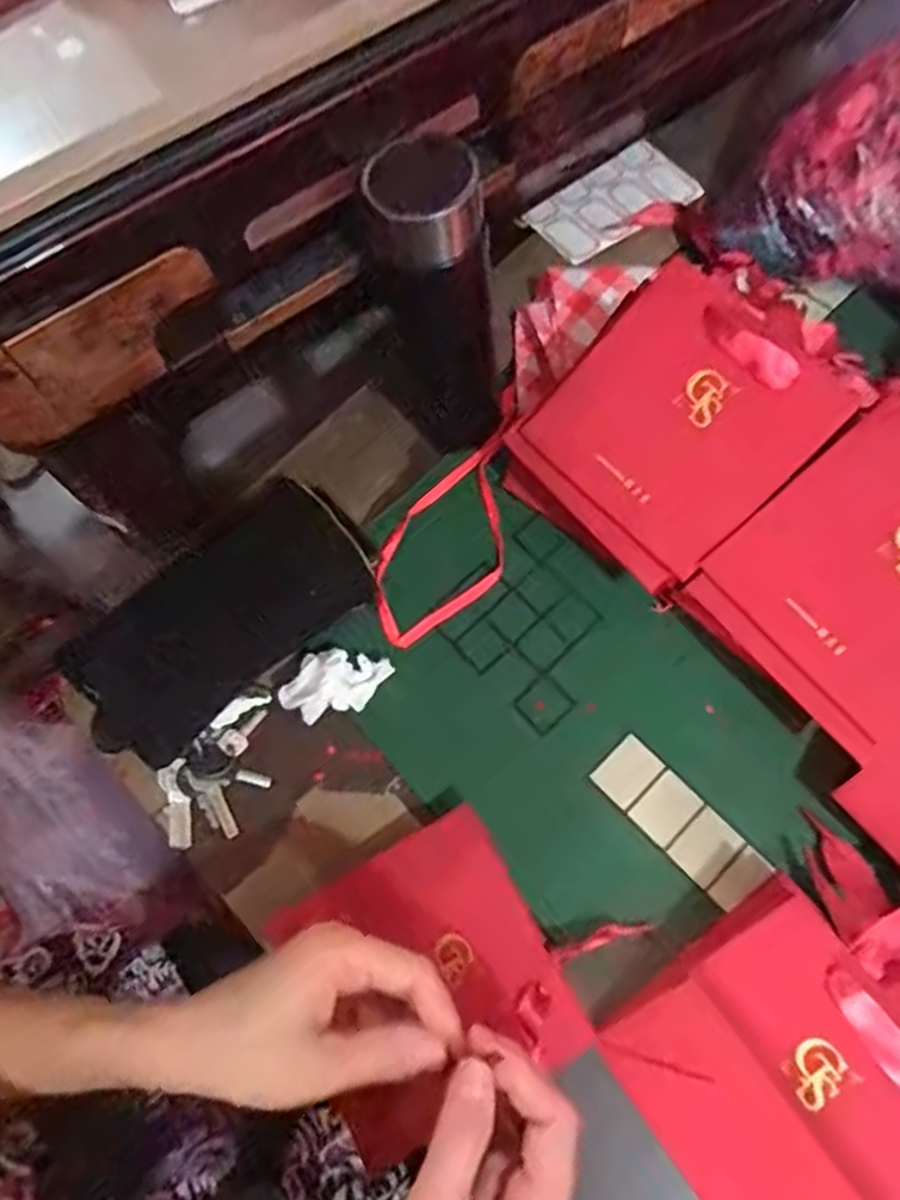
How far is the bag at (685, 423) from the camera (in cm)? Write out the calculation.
Endpoints: (807, 352), (613, 558)
Real size ≈ 17.3 cm
Apparent size = √((807 − 613)² + (558 − 352)²) = 283 px
Focal length ≈ 730 px
Depth = focal length × real size ÷ apparent size = 730 × 17.3 ÷ 283 = 44.6 cm
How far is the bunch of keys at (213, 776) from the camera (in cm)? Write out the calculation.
Endpoints: (162, 808), (272, 702)
Real size ≈ 9.7 cm
Apparent size = √((272 − 162)² + (808 − 702)²) = 153 px
Depth = focal length × real size ÷ apparent size = 730 × 9.7 ÷ 153 = 46.3 cm
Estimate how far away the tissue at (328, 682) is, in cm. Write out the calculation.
Endpoints: (277, 699), (394, 667)
Real size ≈ 7.8 cm
Apparent size = √((394 − 277)² + (699 − 667)²) = 121 px
Depth = focal length × real size ÷ apparent size = 730 × 7.8 ÷ 121 = 47.1 cm
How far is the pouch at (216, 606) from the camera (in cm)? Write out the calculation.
Endpoints: (93, 738), (354, 529)
Real size ≈ 22.5 cm
Apparent size = √((354 − 93)² + (738 − 529)²) = 334 px
Depth = focal length × real size ÷ apparent size = 730 × 22.5 ÷ 334 = 49.2 cm
